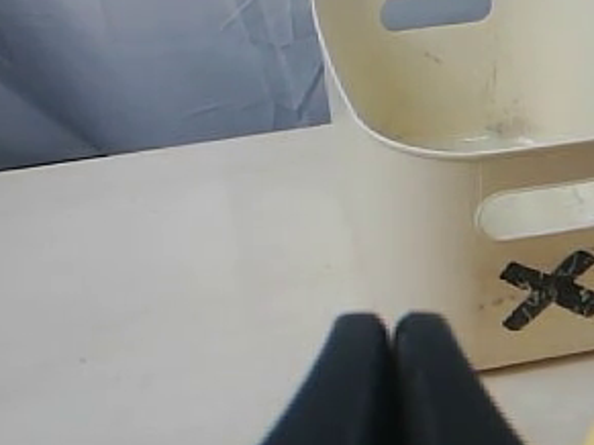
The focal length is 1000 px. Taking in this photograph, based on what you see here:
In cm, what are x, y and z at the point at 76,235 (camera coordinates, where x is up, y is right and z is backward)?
(-0.7, -14.0, -66.3)

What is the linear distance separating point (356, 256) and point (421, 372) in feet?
1.70

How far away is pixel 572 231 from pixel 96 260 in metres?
0.31

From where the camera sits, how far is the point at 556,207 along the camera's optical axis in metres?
0.63

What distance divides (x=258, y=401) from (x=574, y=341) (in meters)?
0.17

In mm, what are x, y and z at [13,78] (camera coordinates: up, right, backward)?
(134, -261, -948)

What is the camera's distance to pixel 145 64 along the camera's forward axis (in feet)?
2.94

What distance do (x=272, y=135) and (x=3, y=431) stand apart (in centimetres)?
29.6

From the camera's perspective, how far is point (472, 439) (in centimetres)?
8.8

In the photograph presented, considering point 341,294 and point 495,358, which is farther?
point 341,294

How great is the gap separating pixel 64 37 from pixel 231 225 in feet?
1.05

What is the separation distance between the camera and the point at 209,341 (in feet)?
1.87

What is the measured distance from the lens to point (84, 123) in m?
0.97

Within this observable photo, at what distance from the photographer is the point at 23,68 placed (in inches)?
36.72

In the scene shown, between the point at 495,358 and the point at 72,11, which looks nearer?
the point at 495,358

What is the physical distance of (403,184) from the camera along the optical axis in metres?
0.46

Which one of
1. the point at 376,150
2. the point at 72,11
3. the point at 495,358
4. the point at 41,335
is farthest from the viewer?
the point at 72,11

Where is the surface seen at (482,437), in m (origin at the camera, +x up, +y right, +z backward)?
(-0.018, 0.016, -0.088)

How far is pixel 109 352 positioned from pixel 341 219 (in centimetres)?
16.8

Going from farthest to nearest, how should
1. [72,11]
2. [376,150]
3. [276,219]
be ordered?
[72,11], [276,219], [376,150]

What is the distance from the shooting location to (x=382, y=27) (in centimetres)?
64.4

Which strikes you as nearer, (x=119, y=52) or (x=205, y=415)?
(x=205, y=415)

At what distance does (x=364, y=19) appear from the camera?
25.10 inches
